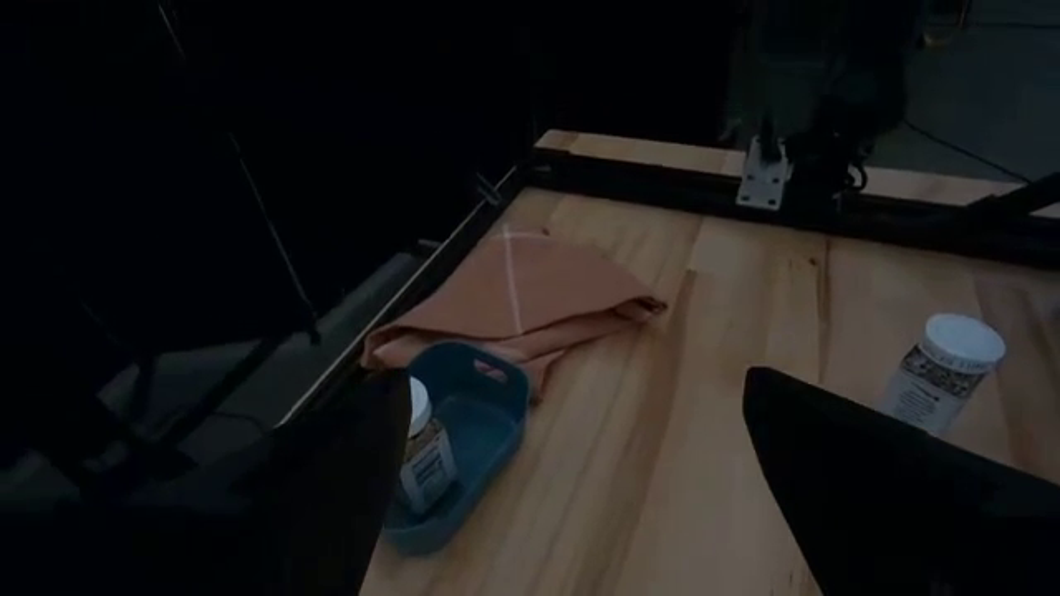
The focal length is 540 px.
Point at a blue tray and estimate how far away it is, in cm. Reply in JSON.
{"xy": [481, 399], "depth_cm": 46.7}
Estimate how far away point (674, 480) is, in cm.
40.8
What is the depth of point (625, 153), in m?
0.814
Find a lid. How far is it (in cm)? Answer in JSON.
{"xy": [963, 345], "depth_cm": 34.9}
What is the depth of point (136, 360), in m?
1.744
